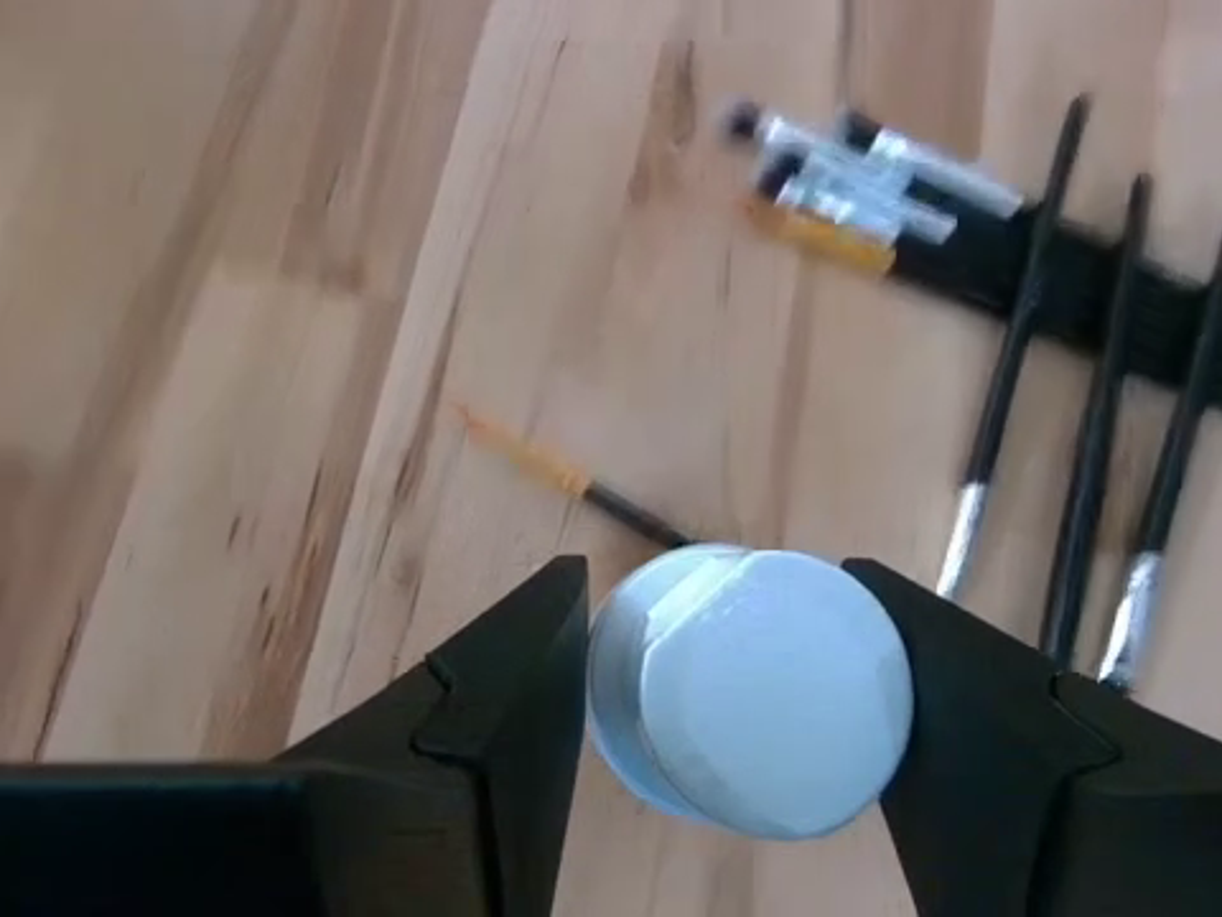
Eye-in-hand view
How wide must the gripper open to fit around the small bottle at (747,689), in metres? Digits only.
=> 0.035
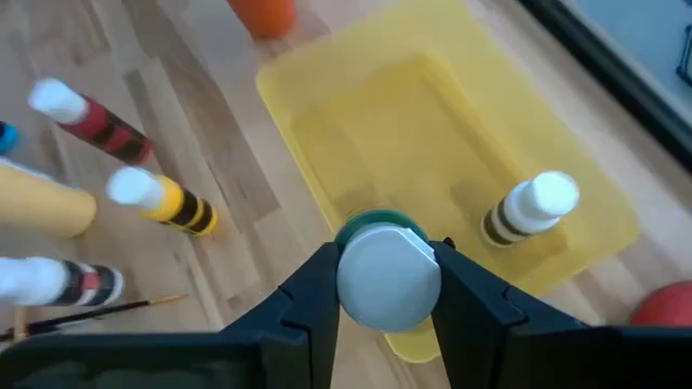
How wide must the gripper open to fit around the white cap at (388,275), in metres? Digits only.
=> 0.026
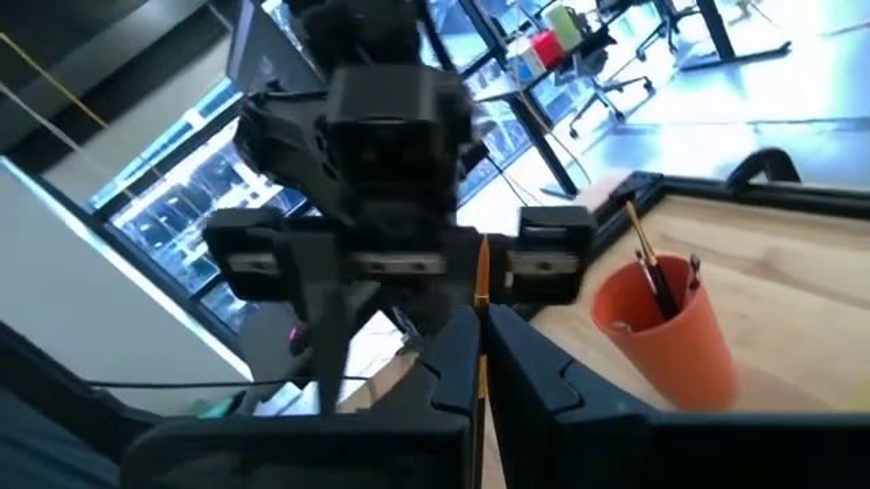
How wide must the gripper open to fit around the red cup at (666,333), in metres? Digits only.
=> 0.072
